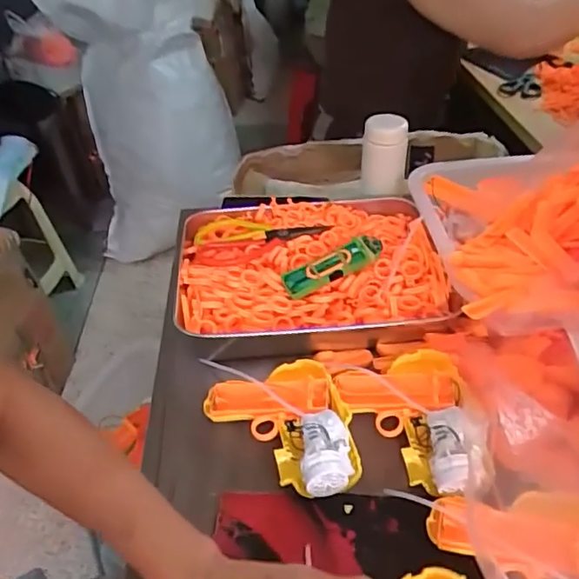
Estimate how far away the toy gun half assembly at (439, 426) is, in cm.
46.9
